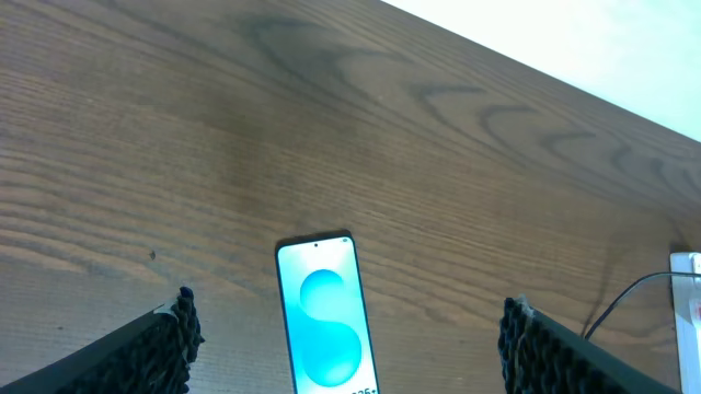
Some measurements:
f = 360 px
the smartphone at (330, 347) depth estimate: 12.3 inches
